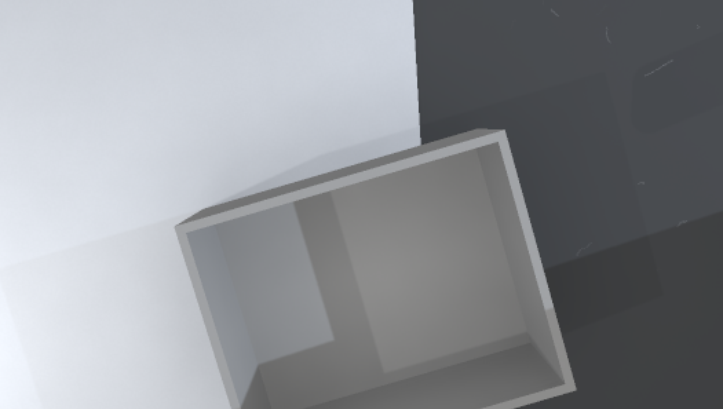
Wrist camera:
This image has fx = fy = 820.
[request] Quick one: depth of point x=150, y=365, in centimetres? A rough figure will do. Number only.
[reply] 28
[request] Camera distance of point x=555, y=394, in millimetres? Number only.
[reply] 231
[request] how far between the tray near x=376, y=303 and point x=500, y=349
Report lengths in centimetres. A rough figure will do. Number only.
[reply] 4
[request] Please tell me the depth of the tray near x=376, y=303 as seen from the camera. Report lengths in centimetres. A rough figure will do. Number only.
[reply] 27
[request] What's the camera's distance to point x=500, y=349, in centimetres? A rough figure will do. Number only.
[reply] 27
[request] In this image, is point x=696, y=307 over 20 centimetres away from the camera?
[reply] Yes.
